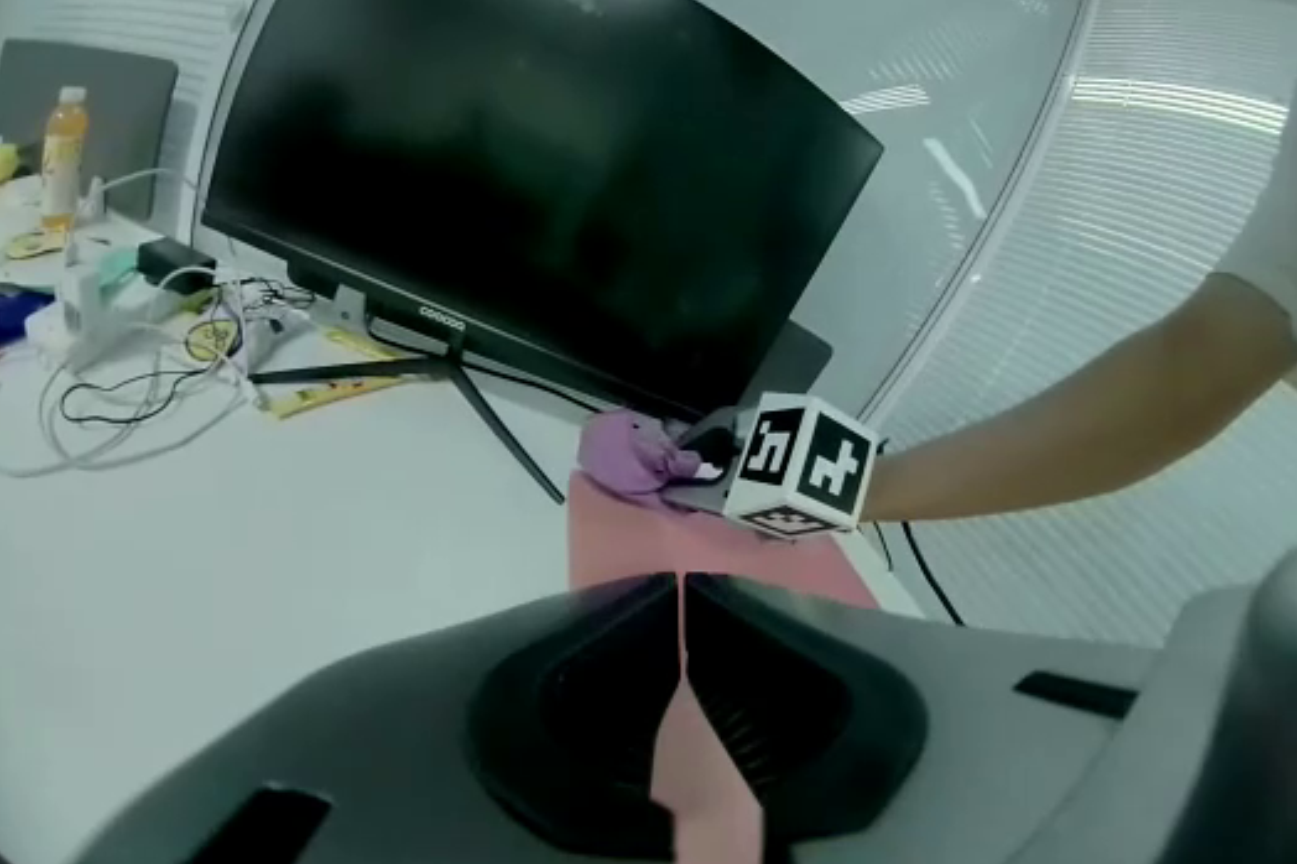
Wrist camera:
Check whether the purple cloth seen at (629, 454) measures more than 20 centimetres from side to side.
Options: Yes | No
No
Give the depth of the black monitor seen at (481, 125) relative to the camera.
Options: 38 centimetres | 24 centimetres
24 centimetres
